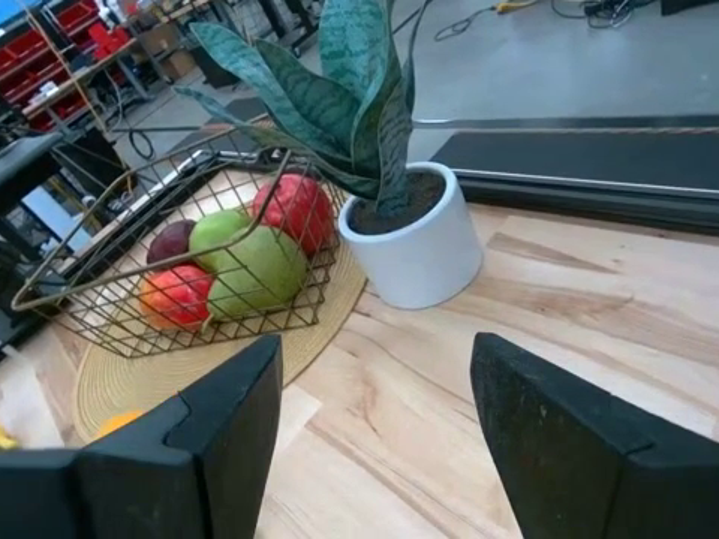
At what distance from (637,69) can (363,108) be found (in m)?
2.52

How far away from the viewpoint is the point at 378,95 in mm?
286

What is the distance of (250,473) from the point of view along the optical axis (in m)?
0.08

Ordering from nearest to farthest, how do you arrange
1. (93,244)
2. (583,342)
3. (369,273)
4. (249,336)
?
1. (583,342)
2. (369,273)
3. (249,336)
4. (93,244)

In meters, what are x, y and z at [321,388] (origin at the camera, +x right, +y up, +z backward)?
(-0.030, -0.092, -0.374)

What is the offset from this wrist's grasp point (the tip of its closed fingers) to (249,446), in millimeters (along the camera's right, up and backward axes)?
(-24, -10, 28)

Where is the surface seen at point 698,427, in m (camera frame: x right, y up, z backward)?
(0.171, -0.080, -0.252)

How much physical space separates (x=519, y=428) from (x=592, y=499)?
2.0cm

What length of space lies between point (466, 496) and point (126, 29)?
5.71 metres

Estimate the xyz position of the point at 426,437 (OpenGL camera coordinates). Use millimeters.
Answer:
(42, -106, -308)

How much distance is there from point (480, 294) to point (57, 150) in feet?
3.83

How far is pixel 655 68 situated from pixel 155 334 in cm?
252.4

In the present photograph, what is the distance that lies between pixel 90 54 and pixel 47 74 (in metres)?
0.45

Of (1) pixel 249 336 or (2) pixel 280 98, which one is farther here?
(1) pixel 249 336

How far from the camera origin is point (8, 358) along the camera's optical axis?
0.65 m

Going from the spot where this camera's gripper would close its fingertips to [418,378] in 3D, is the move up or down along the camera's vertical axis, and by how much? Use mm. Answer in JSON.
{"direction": "down", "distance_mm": 56}

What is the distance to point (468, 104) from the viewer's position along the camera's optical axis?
2.77 m

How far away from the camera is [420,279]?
372mm

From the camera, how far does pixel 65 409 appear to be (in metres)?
0.50

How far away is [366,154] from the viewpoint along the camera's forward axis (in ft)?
1.06

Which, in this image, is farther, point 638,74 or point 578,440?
point 638,74

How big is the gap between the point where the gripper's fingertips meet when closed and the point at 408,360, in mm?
257

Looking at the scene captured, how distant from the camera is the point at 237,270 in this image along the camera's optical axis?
423 mm

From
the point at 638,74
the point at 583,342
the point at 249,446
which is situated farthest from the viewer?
the point at 638,74

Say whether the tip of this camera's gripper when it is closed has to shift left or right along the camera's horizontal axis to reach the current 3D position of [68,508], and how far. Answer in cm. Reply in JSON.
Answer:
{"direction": "left", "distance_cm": 2.8}

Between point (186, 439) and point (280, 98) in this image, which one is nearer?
point (186, 439)

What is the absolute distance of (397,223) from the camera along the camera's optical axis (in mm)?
360
